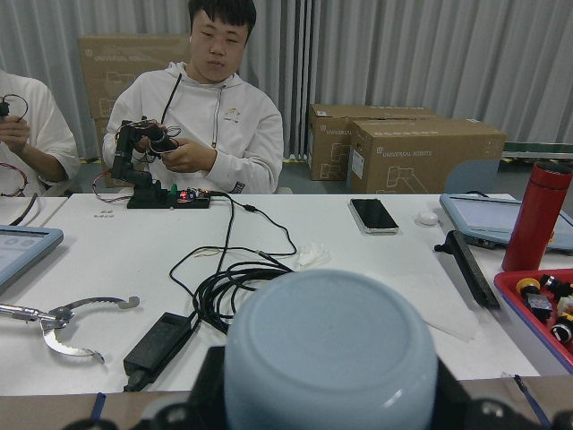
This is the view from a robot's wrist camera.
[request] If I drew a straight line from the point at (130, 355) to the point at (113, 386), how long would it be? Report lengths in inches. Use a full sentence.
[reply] The direct distance between the point at (130, 355) and the point at (113, 386) works out to 1.7 inches.
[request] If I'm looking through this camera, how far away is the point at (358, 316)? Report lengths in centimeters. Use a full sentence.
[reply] Along the camera's viewing axis, the point at (358, 316) is 11.9 centimeters out.
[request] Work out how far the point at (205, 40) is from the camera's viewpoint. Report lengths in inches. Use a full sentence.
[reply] The point at (205, 40) appears at a camera distance of 47.2 inches.
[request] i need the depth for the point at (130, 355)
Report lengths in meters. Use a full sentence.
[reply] From where the picture was taken, the point at (130, 355) is about 0.569 meters away.
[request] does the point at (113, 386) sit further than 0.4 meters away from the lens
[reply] Yep
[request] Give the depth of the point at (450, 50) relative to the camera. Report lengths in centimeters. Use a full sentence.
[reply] Looking through the camera, the point at (450, 50) is about 317.0 centimeters away.
